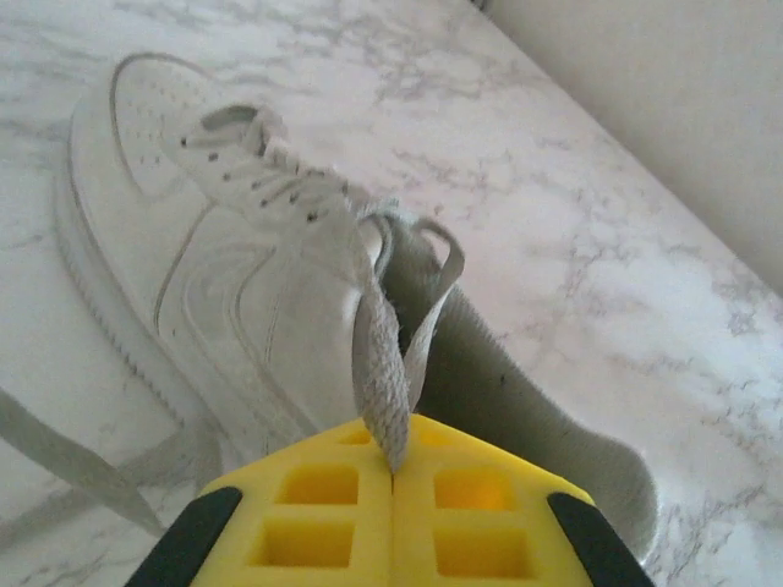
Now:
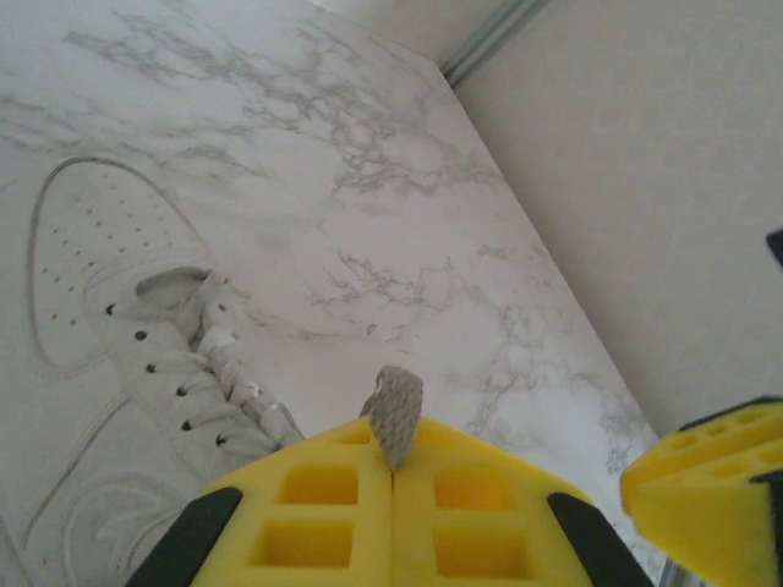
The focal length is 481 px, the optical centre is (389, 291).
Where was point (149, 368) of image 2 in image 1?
[225, 177]
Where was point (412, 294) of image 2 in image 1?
[475, 180]
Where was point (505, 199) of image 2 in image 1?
[558, 99]
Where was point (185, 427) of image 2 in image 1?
[263, 203]
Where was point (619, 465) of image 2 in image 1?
[744, 327]
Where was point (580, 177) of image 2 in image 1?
[635, 56]
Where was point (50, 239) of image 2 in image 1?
[127, 110]
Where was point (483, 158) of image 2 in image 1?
[526, 65]
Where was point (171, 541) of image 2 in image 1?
on the gripper
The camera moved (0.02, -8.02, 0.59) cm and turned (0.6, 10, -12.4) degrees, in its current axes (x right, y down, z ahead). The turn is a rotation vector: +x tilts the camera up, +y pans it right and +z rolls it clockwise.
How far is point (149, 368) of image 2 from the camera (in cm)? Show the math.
Same point in image 1: (225, 177)
Lens distortion: small
With the camera's turn undone = (225, 177) rotated by (-0.6, -10, 12.4) degrees = (157, 130)
Shift in y = 130 - 368 = -238 px
Pixels from centre = 130 - 291 = -161 px
Depth = (focal length · move down - pixels from centre · move ahead) / shift = (481 · (-8.02) - (-161) · 0.59) / (-238) = (-3857.62 - (-94.99)) / (-238) = -3762.63 / (-238) = 15.8 cm
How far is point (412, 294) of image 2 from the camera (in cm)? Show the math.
Same point in image 1: (475, 180)
Lens distortion: small
With the camera's turn undone = (475, 180) rotated by (-0.6, -10, 12.4) degrees = (411, 199)
Shift in y = 199 - 294 = -95 px
Pixels from centre = 199 - 291 = -92 px
Depth = (focal length · move down - pixels from centre · move ahead) / shift = (481 · (-8.02) - (-92) · 0.59) / (-95) = (-3857.62 - (-54.28)) / (-95) = -3803.34 / (-95) = 40.0 cm
